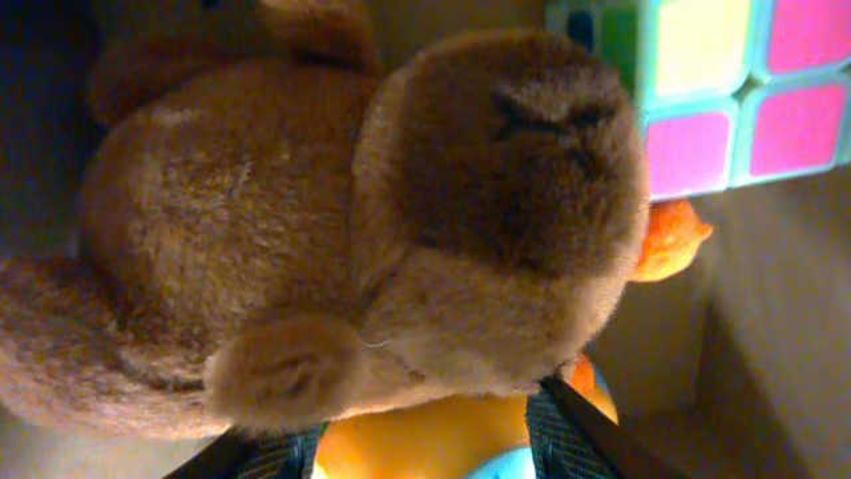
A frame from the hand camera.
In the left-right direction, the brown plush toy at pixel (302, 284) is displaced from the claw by 22 millimetres to the left.
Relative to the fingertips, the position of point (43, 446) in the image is lower.
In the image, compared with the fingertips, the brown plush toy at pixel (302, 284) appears higher.
